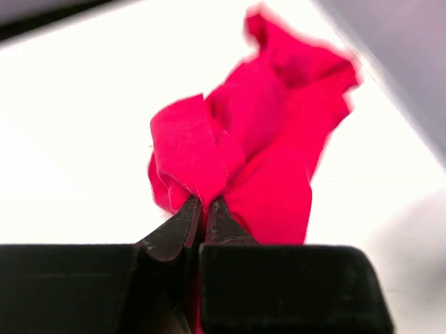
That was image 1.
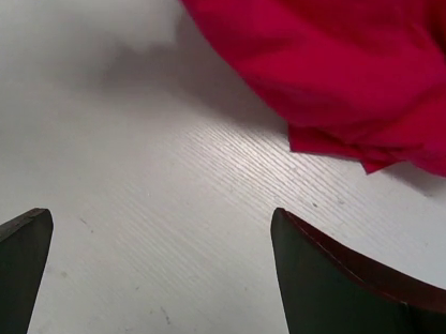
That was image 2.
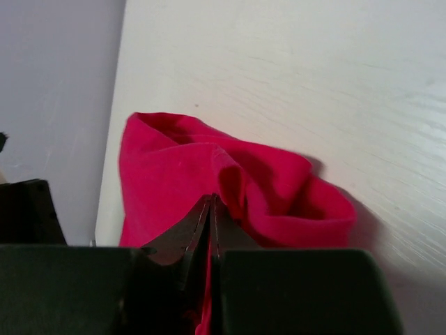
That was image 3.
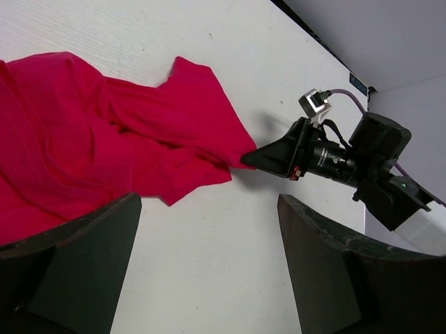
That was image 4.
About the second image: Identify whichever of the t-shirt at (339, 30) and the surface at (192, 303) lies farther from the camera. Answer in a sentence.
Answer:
Of the t-shirt at (339, 30) and the surface at (192, 303), the camera is farther from the surface at (192, 303).
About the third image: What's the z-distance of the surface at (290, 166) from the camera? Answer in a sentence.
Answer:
In camera coordinates, the surface at (290, 166) has a depth of 13.1 cm.
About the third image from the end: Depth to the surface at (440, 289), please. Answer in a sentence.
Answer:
The surface at (440, 289) is at a depth of 8.8 cm.
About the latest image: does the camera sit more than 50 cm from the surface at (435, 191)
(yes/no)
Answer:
Yes
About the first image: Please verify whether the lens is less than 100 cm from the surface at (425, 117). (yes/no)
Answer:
Yes
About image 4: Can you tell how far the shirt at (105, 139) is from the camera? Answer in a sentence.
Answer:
Relative to the camera, the shirt at (105, 139) sits at a depth of 30.5 cm.
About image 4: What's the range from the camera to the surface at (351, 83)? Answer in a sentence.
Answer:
The camera sees the surface at (351, 83) at a depth of 79.5 cm.
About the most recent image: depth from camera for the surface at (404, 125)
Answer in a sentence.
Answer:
From the lens, the surface at (404, 125) is about 81.3 cm away.
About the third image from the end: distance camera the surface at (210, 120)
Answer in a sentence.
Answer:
The surface at (210, 120) is at a depth of 39.1 cm.
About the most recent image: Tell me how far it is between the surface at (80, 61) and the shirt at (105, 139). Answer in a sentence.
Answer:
The 3D distance between the surface at (80, 61) and the shirt at (105, 139) comes to 9.2 cm.
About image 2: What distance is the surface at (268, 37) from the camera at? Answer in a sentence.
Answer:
The camera's distance to the surface at (268, 37) comes out to 30.0 cm.
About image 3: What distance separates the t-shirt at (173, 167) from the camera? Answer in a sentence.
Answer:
Along the camera's viewing axis, the t-shirt at (173, 167) is 19.2 cm out.
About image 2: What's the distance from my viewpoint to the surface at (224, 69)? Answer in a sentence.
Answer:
The distance between the lens and the surface at (224, 69) is 39.7 cm.
